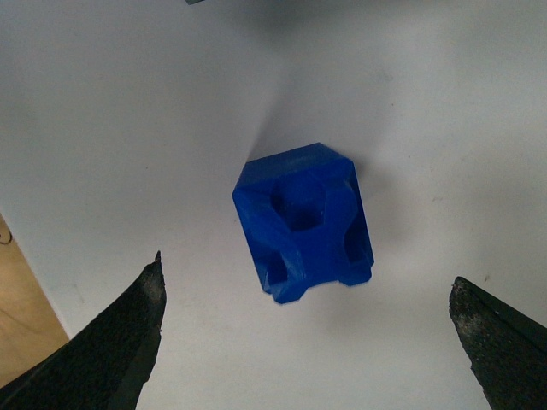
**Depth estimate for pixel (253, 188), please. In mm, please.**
Seen from the camera, pixel (253, 188) lies at a depth of 111 millimetres.

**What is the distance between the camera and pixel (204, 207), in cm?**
From where the picture was taken, pixel (204, 207) is about 18.4 centimetres away.

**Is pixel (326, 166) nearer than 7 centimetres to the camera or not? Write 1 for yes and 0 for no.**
0

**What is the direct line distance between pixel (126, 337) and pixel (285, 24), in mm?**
The estimated distance from pixel (285, 24) to pixel (126, 337) is 150 millimetres.

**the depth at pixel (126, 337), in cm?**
Measured from the camera, pixel (126, 337) is 7.6 centimetres away.

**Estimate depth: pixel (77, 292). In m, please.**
Pixel (77, 292) appears at a camera distance of 0.197 metres.

